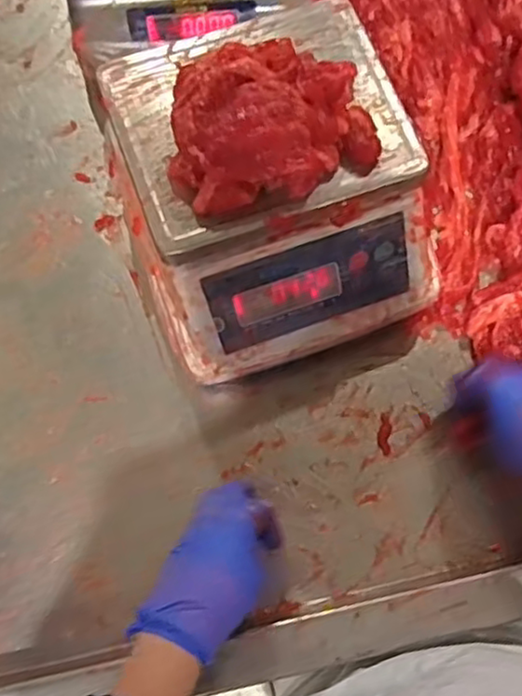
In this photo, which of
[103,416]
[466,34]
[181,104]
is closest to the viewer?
[181,104]

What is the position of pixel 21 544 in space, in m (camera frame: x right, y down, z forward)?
(-0.195, 0.161, 0.553)

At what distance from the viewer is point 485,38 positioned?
25.33 inches

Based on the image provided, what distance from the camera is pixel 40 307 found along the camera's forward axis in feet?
2.07

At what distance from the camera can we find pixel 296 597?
53.4 cm

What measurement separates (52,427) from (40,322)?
10.1 cm

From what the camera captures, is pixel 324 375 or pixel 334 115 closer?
pixel 334 115

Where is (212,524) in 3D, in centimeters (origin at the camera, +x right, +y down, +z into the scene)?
(-3.4, 12.8, 48.1)

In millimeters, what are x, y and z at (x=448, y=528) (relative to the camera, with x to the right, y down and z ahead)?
(158, 152, 548)

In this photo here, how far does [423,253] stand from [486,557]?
10.14 inches

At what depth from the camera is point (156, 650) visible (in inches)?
16.99

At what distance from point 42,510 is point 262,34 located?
0.42 m

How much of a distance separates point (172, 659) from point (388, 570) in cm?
19.2

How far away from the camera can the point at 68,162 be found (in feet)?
2.23

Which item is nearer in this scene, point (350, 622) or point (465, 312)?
point (350, 622)

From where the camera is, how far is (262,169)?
0.46 m

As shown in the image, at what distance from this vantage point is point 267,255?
508mm

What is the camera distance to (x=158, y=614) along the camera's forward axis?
43.8 centimetres

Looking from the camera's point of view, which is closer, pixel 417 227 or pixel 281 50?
pixel 281 50

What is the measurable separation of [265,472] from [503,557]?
0.700 ft

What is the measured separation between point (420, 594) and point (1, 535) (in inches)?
13.45

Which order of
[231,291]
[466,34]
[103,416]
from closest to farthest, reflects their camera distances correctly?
[231,291] → [103,416] → [466,34]

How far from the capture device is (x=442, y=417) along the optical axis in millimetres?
574
